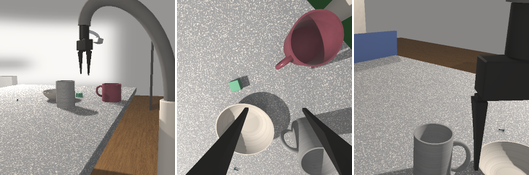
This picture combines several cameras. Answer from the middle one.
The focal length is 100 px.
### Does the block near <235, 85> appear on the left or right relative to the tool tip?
left

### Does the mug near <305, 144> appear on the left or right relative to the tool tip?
right

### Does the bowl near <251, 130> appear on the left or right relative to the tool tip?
left

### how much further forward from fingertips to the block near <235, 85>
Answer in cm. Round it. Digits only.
10

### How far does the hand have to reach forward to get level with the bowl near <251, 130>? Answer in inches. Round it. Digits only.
5

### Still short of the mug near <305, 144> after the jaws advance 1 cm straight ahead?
Yes

